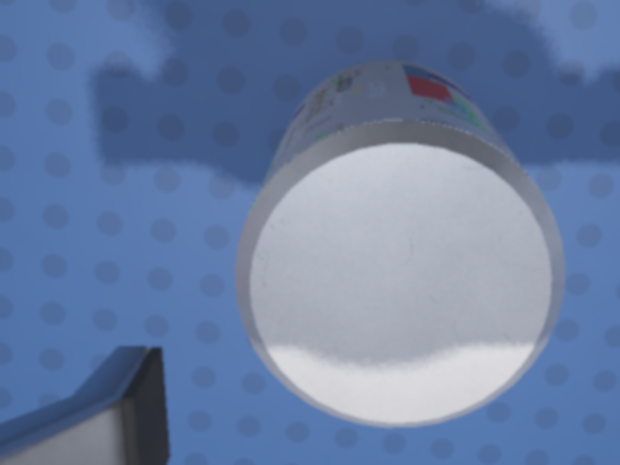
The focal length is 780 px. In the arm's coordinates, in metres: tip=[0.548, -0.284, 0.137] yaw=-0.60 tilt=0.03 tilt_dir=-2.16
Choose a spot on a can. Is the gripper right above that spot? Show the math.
Can: pixel (398, 253)
Where the gripper would land: (411, 286)
Gap right in the picture ~ -0.003 m
Gap up in the picture ~ 0.008 m
Picture right, in the arm's axes = (cos(yaw), sin(yaw)) = (cos(-0.60), sin(-0.60)) = (0.825, -0.565)
Picture up, in the arm's axes = (-sin(yaw), cos(yaw)) = (0.565, 0.825)
Move = gap right * picture right + gap up * picture up = -0.003 * (0.825, -0.565) + 0.008 * (0.565, 0.825) = (0.002, 0.008) m
New position = tip + move = (0.548, -0.284) + (0.002, 0.008) = (0.550, -0.276) m
Length of the move = sqrt(0.002**2 + 0.008**2) = 0.008 m
Lined up (within 0.02 m)? 0.008 < 0.02, so yes
